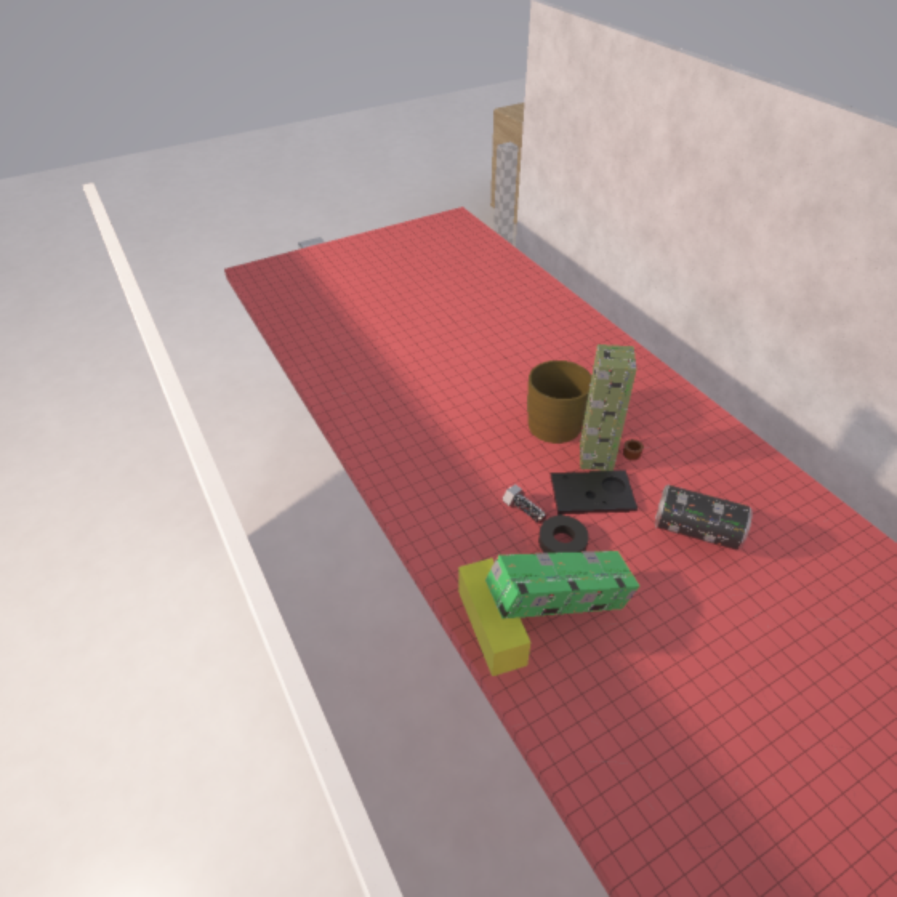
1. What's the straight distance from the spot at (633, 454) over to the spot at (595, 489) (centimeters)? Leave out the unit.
10.1
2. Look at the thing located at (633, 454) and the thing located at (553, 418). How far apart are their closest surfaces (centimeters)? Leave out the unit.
7.6
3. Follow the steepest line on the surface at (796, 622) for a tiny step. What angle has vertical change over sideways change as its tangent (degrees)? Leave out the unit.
0
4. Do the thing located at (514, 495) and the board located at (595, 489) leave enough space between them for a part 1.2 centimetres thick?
Yes.
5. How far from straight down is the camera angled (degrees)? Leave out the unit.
46
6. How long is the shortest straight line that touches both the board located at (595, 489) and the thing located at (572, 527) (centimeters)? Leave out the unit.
1.7
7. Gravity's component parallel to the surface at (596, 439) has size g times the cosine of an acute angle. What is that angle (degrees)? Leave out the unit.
0
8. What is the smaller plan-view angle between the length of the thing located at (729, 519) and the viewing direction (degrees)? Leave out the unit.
68
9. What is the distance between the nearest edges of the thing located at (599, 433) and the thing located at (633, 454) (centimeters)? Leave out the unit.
1.7
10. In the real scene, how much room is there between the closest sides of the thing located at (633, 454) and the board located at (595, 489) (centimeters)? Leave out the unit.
3.3
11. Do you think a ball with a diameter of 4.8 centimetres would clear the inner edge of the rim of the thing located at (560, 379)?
Yes.
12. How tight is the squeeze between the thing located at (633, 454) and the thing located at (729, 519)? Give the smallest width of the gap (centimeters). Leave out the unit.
9.8
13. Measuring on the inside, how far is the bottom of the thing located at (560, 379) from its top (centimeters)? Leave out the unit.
9.9
